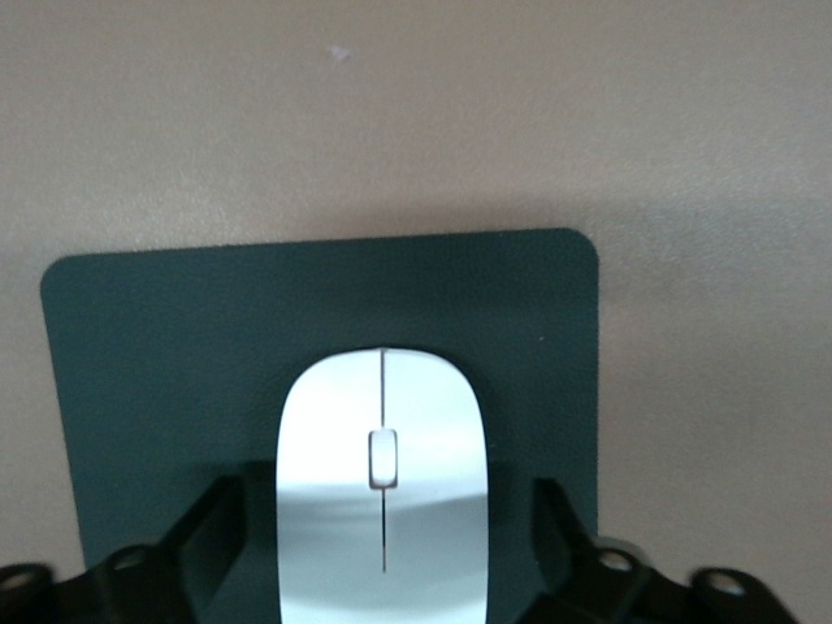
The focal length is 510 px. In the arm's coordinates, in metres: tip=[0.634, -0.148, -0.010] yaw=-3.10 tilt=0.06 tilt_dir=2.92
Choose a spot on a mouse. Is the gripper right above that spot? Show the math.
Mouse: pixel (380, 489)
Going straight down, the gripper lands at: (388, 508)
Offset right in the image ≈ -0.001 m
Offset up in the image ≈ 0.020 m
Image right, in the arm's axes = (cos(yaw), sin(yaw)) = (cos(-3.10), sin(-3.10)) = (-0.999, -0.042)
Image up, in the arm's axes = (-sin(yaw), cos(yaw)) = (0.042, -0.999)
Move = offset right × image right + offset up × image up = -0.001 × (-0.999, -0.042) + 0.020 × (0.042, -0.999) = (0.002, -0.020) m
Target = tip + move = (0.634, -0.148) + (0.002, -0.020) = (0.636, -0.168) m
Distance to move = √(0.002² + (-0.020)²) = 0.02010 m
Lined up (within 0.02 m)? 0.02010 ≥ 0.02, so no
